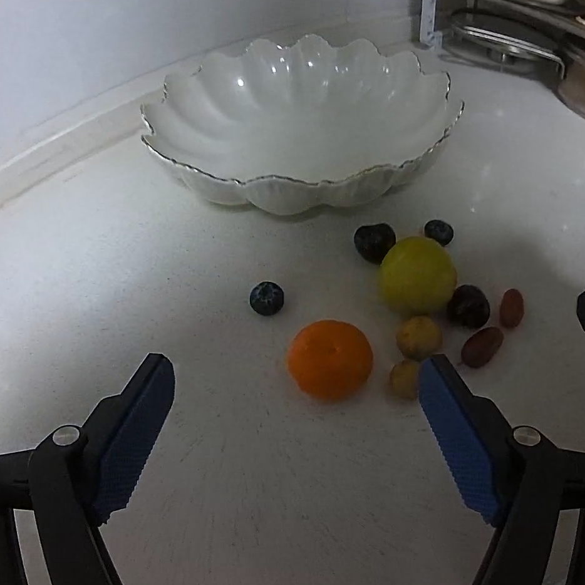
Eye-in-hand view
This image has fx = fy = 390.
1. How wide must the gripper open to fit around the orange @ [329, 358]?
0.044 meters
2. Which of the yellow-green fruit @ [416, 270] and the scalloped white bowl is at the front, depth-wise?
the yellow-green fruit
